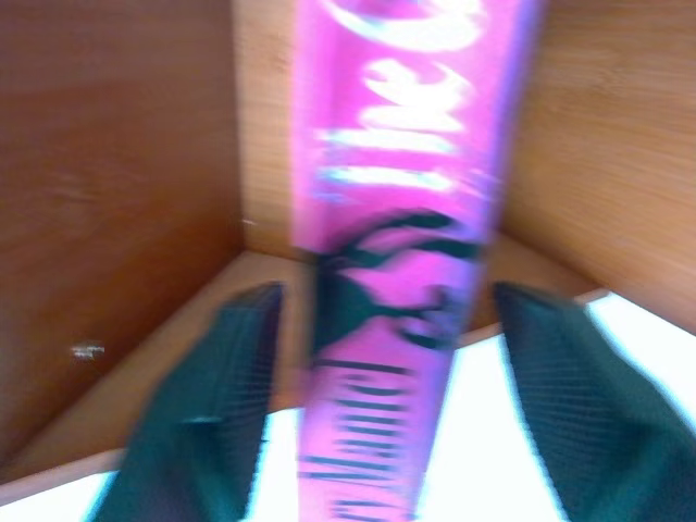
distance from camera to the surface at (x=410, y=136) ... 7.2 cm
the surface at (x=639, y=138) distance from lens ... 22.4 cm
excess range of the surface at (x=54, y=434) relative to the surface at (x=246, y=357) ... 9.3 cm
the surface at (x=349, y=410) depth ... 9.3 cm
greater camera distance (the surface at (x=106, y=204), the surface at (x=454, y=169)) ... the surface at (x=106, y=204)
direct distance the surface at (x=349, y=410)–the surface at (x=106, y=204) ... 16.0 cm
